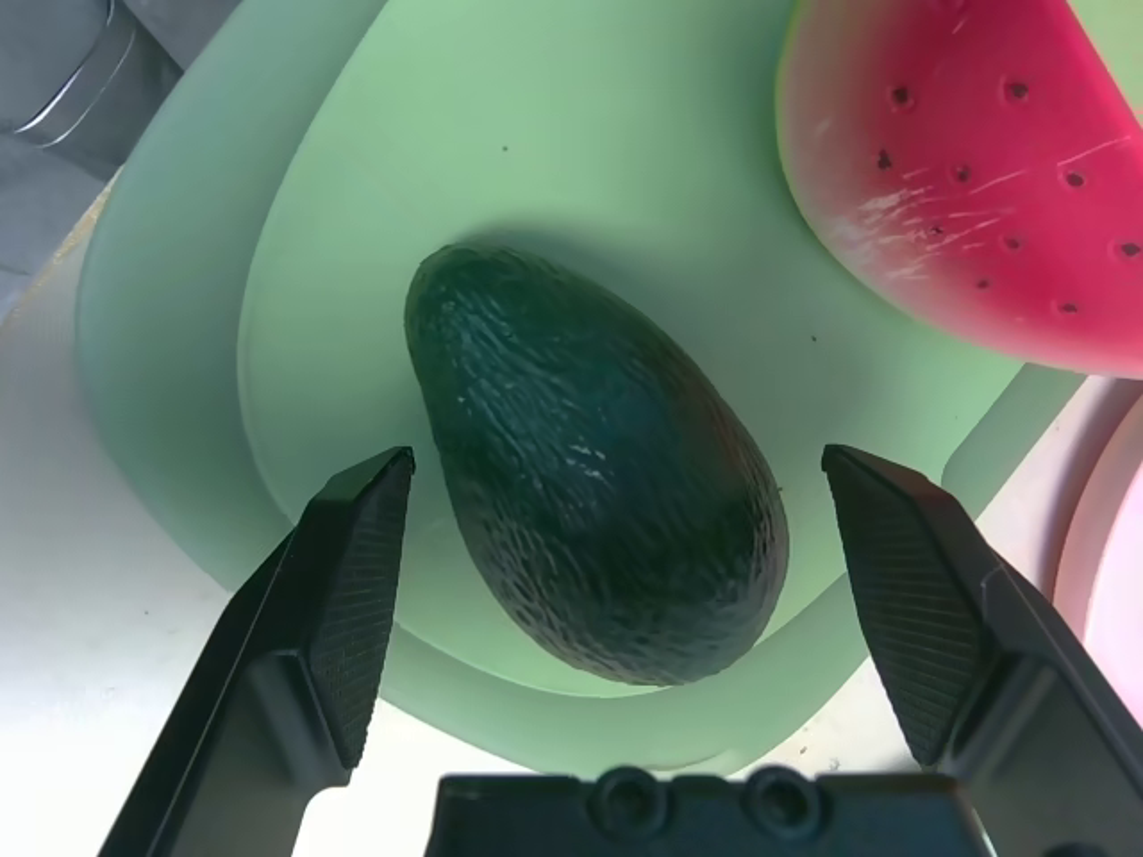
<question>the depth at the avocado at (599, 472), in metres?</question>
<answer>Its depth is about 0.110 m.</answer>
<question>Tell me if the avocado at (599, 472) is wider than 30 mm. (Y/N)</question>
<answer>Y</answer>
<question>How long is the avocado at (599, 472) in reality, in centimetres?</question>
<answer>Maybe 9.4 cm.</answer>
